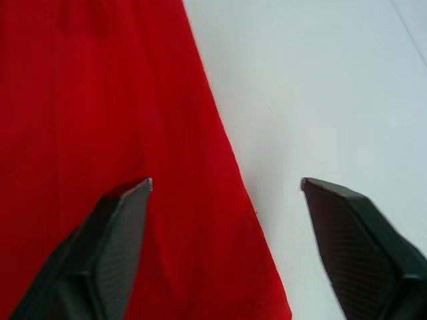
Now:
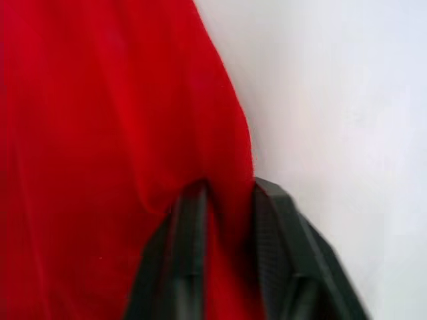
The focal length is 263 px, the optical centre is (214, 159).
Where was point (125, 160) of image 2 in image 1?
[167, 213]
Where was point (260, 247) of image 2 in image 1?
on the gripper
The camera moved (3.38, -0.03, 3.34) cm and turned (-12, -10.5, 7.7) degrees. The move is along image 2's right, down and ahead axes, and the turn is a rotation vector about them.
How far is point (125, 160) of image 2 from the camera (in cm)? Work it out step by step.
Match in image 1: (167, 213)
Lens distortion: small
Without the rotation = (167, 213) rotated by (12, 10.5, -7.7) degrees = (220, 159)
Shift in x = 220 - 125 = 95 px
Pixels from centre = 220 - 214 = 6 px
Depth = (focal length * move right - pixels from centre * move ahead) / shift = (263 * 3.38 - 6 * 3.34) / 95 = (888.94 - 20.04) / 95 = 868.9 / 95 = 9.1 cm
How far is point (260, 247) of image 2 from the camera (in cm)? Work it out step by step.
Match in image 1: it moves with the camera, so can't triangulate
Depth by eye: about 7.4 cm
